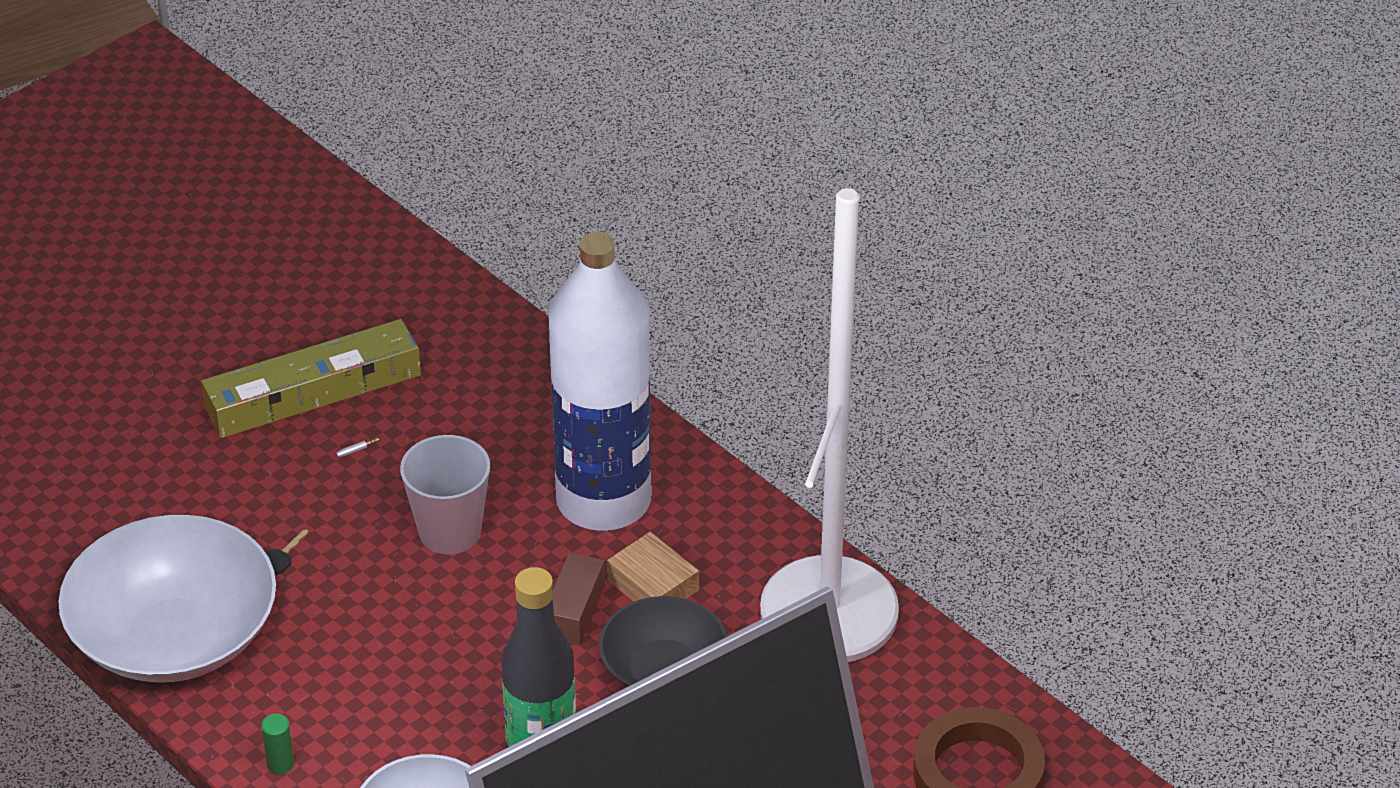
<question>the depth at the box at 310,378?</question>
<answer>3.08 metres</answer>
<question>the depth at the bottle at 536,662?</question>
<answer>2.67 metres</answer>
<question>the depth at the cup at 447,491?</question>
<answer>3.00 metres</answer>
<question>the depth at the bowl at 656,636?</question>
<answer>2.89 metres</answer>
<question>the depth at the surface at 259,627?</question>
<answer>2.84 metres</answer>
<question>the depth at the surface at 563,648?</question>
<answer>2.68 metres</answer>
<question>Report the depth value at the surface at 1120,357.</question>
<answer>4.16 metres</answer>
<question>Estimate the camera's range to the surface at 969,208.</question>
<answer>4.37 metres</answer>
